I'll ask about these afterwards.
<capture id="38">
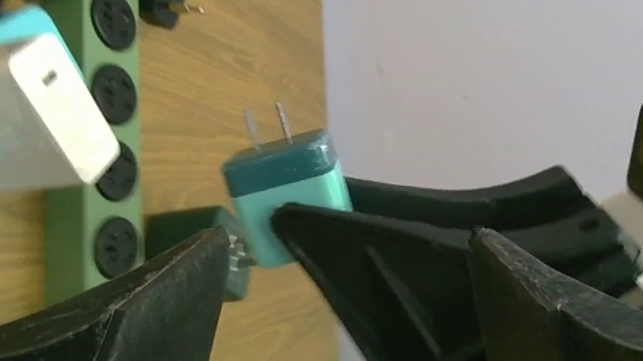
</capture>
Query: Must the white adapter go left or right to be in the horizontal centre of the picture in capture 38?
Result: Right
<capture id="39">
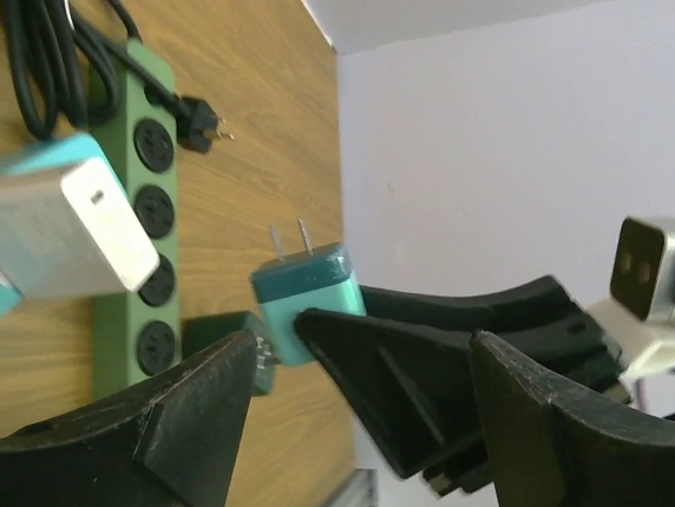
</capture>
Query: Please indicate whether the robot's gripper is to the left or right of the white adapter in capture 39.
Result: Right
